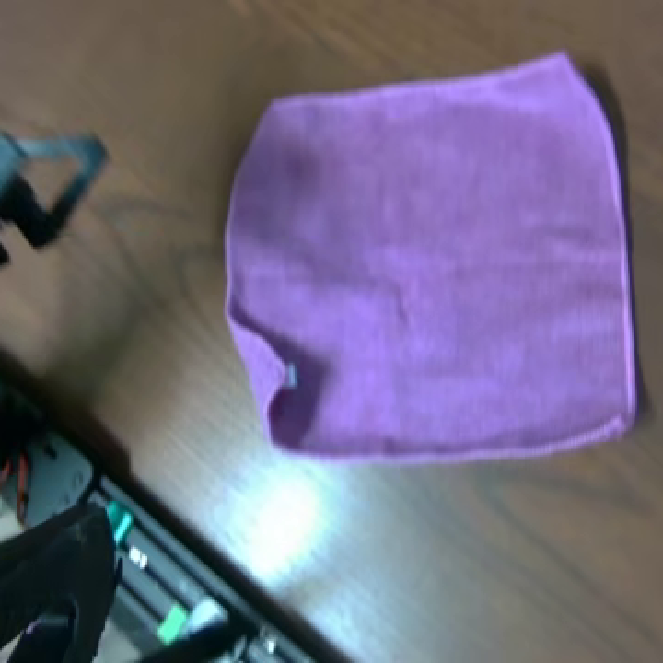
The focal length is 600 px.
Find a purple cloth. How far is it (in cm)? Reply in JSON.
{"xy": [430, 319], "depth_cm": 43.5}
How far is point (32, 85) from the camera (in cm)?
58.5
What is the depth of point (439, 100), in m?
0.465
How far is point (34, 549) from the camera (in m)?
0.076
